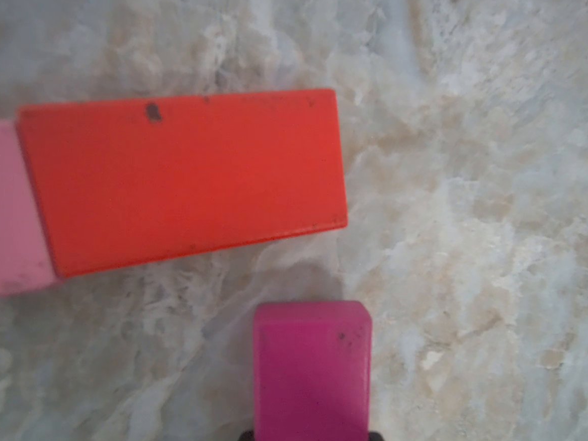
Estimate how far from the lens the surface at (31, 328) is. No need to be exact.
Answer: I'd say 8 centimeters.
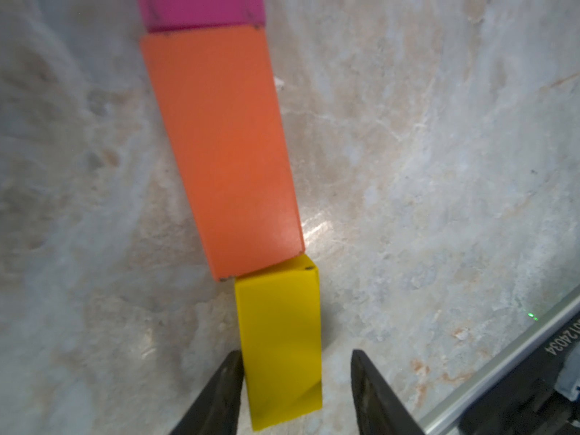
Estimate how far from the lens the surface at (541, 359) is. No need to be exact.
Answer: I'd say 15 centimeters.
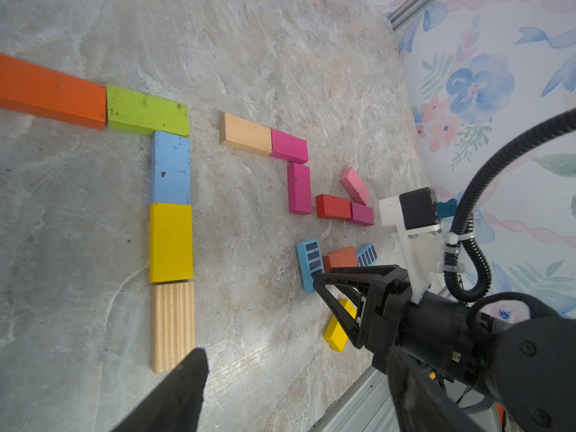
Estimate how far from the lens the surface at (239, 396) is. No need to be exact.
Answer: I'd say 23 centimeters.
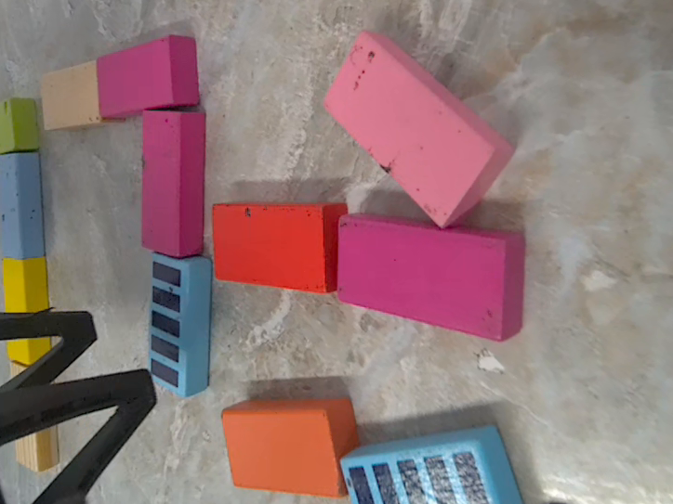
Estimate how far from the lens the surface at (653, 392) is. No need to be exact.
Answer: I'd say 18 centimeters.
